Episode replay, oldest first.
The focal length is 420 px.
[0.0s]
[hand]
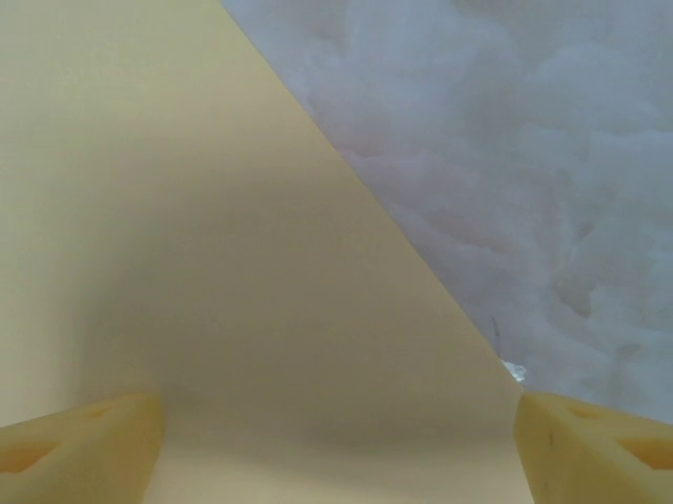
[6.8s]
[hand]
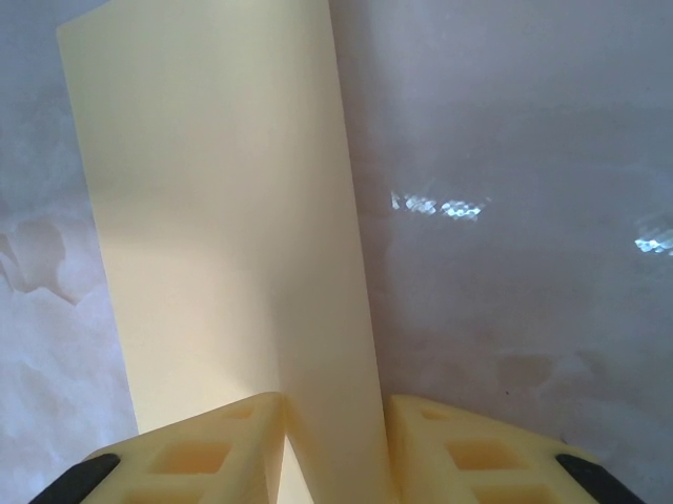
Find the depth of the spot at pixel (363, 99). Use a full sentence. The estimated depth of the spot at pixel (363, 99) from the camera is 8.2 centimeters.
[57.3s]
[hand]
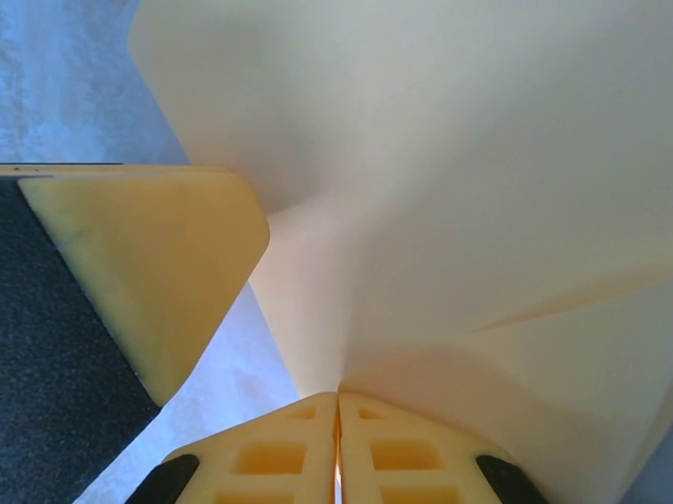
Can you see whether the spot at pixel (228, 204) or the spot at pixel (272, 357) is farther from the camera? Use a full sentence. Comparing the spot at pixel (272, 357) and the spot at pixel (228, 204), the more distant object is the spot at pixel (272, 357).
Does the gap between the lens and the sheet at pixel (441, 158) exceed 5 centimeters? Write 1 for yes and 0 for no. 1
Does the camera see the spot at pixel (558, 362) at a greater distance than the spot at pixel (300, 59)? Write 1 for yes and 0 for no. 0
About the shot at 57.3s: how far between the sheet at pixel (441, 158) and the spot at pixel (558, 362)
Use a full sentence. The spot at pixel (558, 362) lies at a distance from the sheet at pixel (441, 158) of about 3.5 centimeters.
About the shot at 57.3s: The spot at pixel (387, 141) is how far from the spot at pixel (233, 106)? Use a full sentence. The spot at pixel (233, 106) and the spot at pixel (387, 141) sit about 4.5 centimeters from each other.
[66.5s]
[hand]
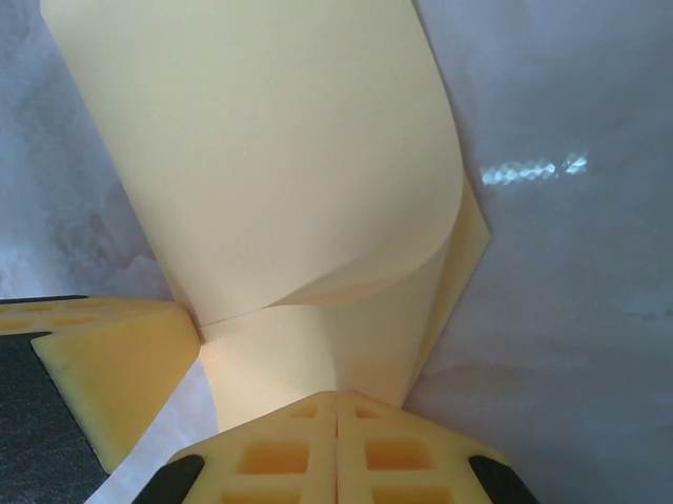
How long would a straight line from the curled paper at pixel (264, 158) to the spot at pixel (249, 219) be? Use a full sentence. The Euclidean distance from the curled paper at pixel (264, 158) to the spot at pixel (249, 219) measures 1.6 centimeters.
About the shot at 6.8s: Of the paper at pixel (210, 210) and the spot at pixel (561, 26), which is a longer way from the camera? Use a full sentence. Seen from the camera, of the paper at pixel (210, 210) and the spot at pixel (561, 26) the further one is the paper at pixel (210, 210).
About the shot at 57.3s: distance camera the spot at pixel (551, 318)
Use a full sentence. The spot at pixel (551, 318) has a depth from the camera of 6.0 centimeters.
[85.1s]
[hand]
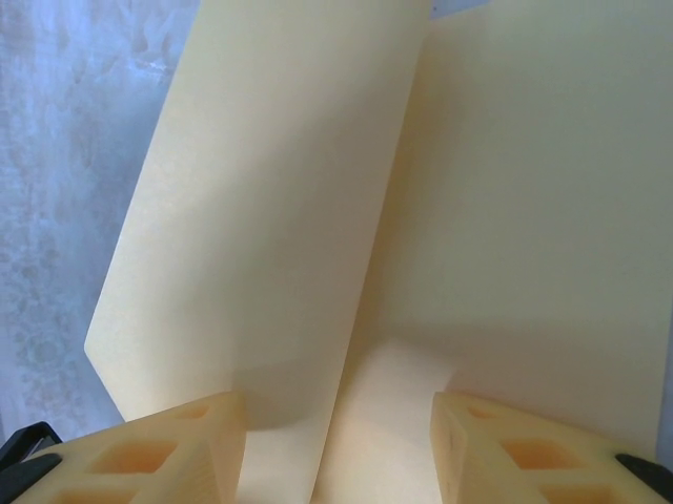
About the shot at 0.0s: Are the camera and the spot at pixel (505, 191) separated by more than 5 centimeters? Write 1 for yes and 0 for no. 1
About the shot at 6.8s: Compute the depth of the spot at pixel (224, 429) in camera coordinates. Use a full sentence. The z-distance from the camera to the spot at pixel (224, 429) is 7.0 centimeters.
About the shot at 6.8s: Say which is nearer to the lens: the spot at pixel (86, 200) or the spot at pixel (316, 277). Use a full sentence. Between the spot at pixel (86, 200) and the spot at pixel (316, 277), the lens is nearest to the spot at pixel (316, 277).
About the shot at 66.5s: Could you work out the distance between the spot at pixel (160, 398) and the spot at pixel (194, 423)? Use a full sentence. Measured point to point, the spot at pixel (160, 398) and the spot at pixel (194, 423) are 3.7 centimeters apart.
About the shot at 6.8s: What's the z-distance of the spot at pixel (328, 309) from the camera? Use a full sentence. Relative to the camera, the spot at pixel (328, 309) sits at a depth of 8.6 centimeters.
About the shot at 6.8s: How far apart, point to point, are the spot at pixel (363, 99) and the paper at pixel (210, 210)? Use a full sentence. The 3D distance between the spot at pixel (363, 99) and the paper at pixel (210, 210) comes to 4.2 centimeters.
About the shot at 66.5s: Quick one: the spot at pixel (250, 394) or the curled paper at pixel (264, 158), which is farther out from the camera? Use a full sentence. Between the curled paper at pixel (264, 158) and the spot at pixel (250, 394), the more distant from the lens is the spot at pixel (250, 394).
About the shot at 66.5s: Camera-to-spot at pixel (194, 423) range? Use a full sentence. The distance from the camera to the spot at pixel (194, 423) is 13.6 centimeters.
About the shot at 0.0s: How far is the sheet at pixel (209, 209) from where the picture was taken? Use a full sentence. As far as I can tell, the sheet at pixel (209, 209) is 9.2 centimeters from the camera.
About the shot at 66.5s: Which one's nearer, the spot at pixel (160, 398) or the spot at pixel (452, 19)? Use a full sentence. Of the spot at pixel (452, 19) and the spot at pixel (160, 398), the one nearer the lens is the spot at pixel (452, 19).
